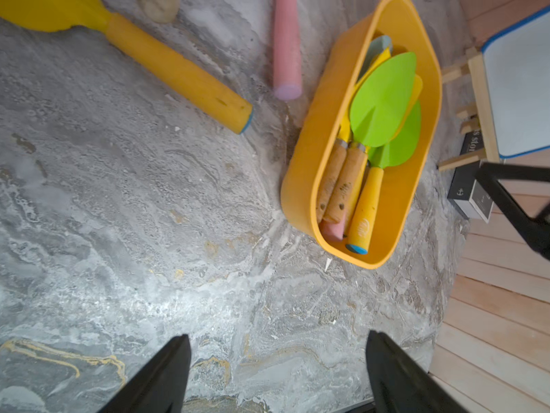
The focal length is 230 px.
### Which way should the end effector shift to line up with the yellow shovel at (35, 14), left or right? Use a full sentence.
With the gripper as reference, the yellow shovel at (35, 14) sits to the left.

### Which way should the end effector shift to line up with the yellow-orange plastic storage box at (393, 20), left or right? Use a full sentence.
With the gripper as reference, the yellow-orange plastic storage box at (393, 20) sits to the right.

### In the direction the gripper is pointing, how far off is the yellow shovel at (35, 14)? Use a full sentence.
The remaining forward travel before the fingers are even with the yellow shovel at (35, 14) is 95mm.

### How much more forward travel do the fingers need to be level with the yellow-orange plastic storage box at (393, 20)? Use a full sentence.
Only counting the approach direction, the yellow-orange plastic storage box at (393, 20) is forward of the fingertip plane by 228mm.

